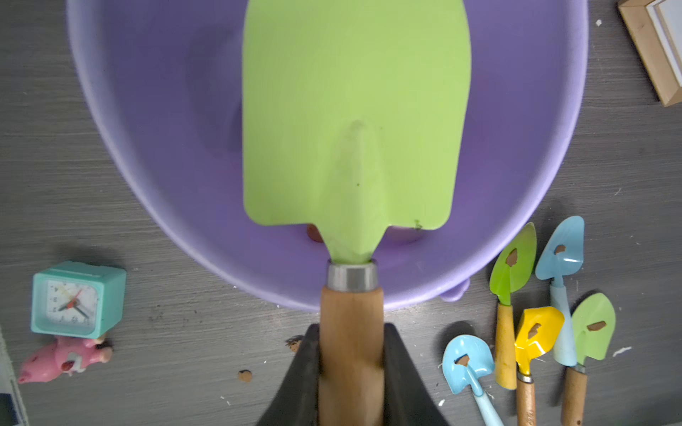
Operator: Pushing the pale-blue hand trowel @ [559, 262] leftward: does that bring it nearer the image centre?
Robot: yes
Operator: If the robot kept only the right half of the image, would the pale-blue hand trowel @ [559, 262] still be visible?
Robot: yes
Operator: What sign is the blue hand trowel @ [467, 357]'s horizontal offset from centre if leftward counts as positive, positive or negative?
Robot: negative
